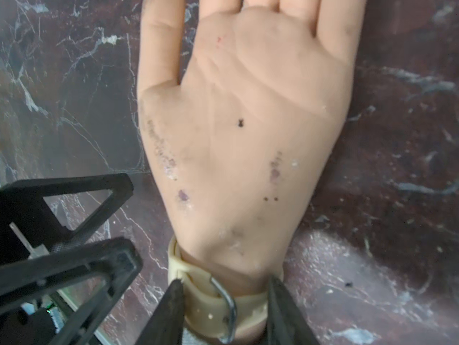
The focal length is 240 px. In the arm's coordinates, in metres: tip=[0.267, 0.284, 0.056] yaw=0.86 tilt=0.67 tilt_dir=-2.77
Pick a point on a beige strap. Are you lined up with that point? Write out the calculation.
Beige strap: pixel (207, 310)
Going straight down, the gripper lands at: (226, 291)
Offset right in the picture ≈ -0.002 m
Offset up in the picture ≈ -0.002 m
Picture right, in the arm's axes = (cos(yaw), sin(yaw)) = (cos(0.86), sin(0.86)) = (0.652, 0.758)
Picture up, in the arm's axes = (-sin(yaw), cos(yaw)) = (-0.758, 0.652)
Move = offset right * picture right + offset up * picture up = -0.002 * (0.652, 0.758) + (-0.002) * (-0.758, 0.652) = (0.000, -0.003) m
New position = tip + move = (0.267, 0.284) + (0.000, -0.003) = (0.267, 0.281) m
Length of the move = sqrt(0.000^2 + (-0.003)^2) = 0.003 m
Lined up (within 0.02 m)? 0.003 < 0.02, so yes
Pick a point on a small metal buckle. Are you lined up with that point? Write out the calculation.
Small metal buckle: pixel (231, 317)
Going straight down, the gripper lands at: (226, 291)
Offset right in the picture ≈ 0.006 m
Offset up in the picture ≈ -0.004 m
Picture right, in the arm's axes = (cos(yaw), sin(yaw)) = (cos(0.86), sin(0.86)) = (0.652, 0.758)
Picture up, in the arm's axes = (-sin(yaw), cos(yaw)) = (-0.758, 0.652)
Move = offset right * picture right + offset up * picture up = 0.006 * (0.652, 0.758) + (-0.004) * (-0.758, 0.652) = (0.007, 0.002) m
New position = tip + move = (0.267, 0.284) + (0.007, 0.002) = (0.274, 0.286) m
Length of the move = sqrt(0.007^2 + 0.002^2) = 0.007 m
Lined up (within 0.02 m)? 0.007 < 0.02, so yes
